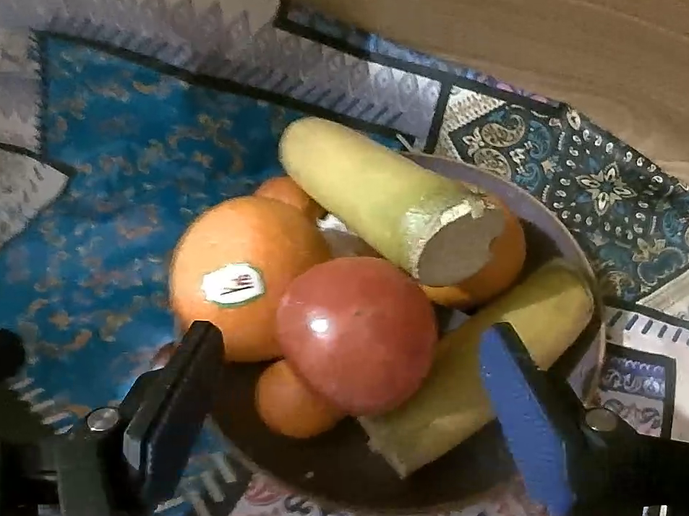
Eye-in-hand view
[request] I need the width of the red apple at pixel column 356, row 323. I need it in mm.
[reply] 48 mm
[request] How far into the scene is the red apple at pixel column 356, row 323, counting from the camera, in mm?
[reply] 116 mm
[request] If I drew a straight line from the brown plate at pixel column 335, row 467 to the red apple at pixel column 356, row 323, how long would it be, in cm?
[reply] 6.9 cm
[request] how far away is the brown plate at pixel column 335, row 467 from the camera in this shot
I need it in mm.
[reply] 145 mm
